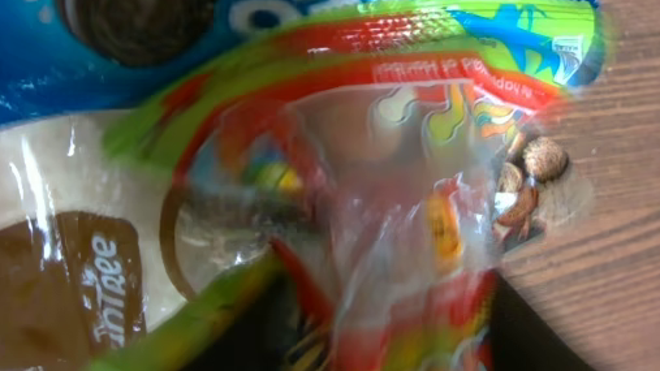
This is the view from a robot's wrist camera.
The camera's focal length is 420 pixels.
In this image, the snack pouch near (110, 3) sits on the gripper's left.
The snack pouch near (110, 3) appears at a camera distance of 0.101 m.
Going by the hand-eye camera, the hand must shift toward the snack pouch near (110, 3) up.
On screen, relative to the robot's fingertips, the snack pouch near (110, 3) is higher.
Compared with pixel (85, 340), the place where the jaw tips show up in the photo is higher.
